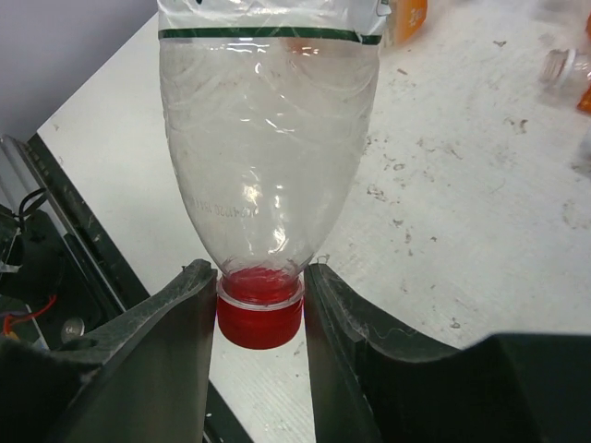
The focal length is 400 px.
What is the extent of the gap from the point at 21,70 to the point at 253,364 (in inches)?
21.03

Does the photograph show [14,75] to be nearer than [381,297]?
No

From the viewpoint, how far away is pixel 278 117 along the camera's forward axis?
4.05 inches

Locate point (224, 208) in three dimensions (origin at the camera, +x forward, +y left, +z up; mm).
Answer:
(113, 20, 4)

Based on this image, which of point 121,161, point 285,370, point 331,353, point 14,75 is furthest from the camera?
point 14,75

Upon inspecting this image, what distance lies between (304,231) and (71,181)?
49.6cm

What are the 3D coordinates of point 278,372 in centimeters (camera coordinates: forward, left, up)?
(33.6, 1.5, -12.7)

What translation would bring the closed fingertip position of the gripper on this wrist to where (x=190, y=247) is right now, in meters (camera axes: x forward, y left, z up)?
(0.263, 0.096, -0.009)

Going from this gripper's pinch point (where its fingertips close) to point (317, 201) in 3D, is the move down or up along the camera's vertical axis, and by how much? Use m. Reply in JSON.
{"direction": "up", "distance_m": 0.024}

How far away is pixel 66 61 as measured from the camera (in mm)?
581

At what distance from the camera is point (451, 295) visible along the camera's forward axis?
32.2cm

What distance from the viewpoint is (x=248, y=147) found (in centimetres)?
10.5

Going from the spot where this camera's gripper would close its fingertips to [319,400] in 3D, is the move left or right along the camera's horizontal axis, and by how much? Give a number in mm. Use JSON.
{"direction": "right", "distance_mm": 20}

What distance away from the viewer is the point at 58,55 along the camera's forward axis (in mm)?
568

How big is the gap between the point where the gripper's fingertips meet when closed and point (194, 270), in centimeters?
2.8

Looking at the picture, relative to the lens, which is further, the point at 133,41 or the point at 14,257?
the point at 133,41

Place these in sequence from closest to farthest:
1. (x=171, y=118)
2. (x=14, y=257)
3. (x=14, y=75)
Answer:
(x=171, y=118) → (x=14, y=257) → (x=14, y=75)

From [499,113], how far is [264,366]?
305 mm

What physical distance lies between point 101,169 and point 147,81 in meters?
0.139

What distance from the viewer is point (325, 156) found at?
0.111 meters

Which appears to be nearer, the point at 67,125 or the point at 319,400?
the point at 319,400

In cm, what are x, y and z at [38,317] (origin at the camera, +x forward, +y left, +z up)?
(42.1, 28.4, -10.7)

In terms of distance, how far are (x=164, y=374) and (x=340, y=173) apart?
7.2cm

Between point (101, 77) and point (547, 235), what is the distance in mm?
592

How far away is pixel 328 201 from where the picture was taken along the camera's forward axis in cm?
11.9

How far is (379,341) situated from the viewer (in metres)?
0.077

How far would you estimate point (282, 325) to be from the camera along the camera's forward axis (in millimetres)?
129
